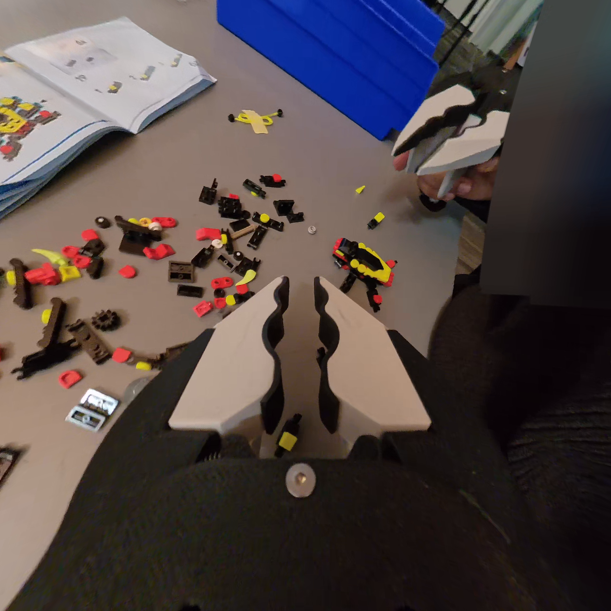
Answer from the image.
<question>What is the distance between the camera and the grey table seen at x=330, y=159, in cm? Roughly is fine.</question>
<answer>31</answer>
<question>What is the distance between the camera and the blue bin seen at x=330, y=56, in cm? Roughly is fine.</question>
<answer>32</answer>
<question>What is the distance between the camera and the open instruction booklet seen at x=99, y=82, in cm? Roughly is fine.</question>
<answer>21</answer>
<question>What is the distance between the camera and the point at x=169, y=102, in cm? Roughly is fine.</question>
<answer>23</answer>
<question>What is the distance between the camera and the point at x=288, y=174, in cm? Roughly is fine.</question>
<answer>27</answer>
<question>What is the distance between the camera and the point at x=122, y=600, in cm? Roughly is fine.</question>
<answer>4</answer>
